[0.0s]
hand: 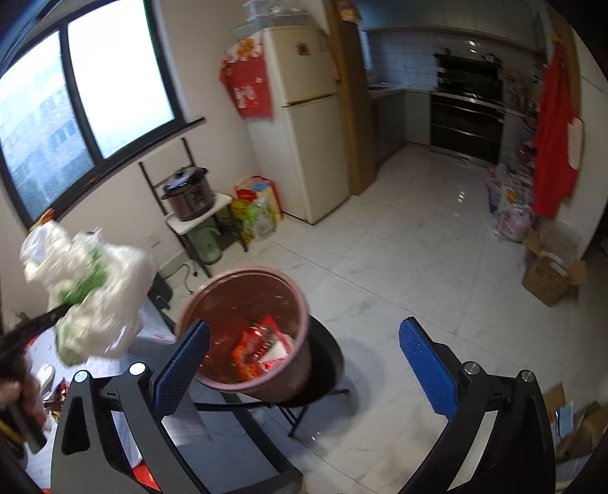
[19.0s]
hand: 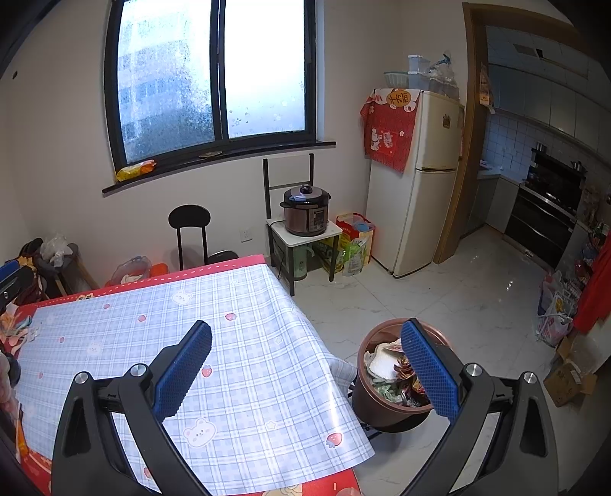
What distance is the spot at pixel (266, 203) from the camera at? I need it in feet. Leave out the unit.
5.2

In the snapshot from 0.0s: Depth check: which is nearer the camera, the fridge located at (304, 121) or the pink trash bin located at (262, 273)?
pink trash bin

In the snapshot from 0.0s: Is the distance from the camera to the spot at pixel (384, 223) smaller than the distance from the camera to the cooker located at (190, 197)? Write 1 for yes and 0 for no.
0

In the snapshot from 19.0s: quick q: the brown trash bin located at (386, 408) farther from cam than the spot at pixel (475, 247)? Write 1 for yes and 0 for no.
0

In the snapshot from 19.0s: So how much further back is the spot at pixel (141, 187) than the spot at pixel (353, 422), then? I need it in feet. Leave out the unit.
2.6

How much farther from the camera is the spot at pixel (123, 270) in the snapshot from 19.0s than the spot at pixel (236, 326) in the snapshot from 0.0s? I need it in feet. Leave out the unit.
2.2

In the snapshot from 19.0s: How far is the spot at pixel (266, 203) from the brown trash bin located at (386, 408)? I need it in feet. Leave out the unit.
4.8

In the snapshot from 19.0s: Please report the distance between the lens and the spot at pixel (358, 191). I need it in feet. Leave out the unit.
6.2

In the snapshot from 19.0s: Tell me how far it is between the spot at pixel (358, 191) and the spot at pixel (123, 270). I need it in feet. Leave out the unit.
6.2

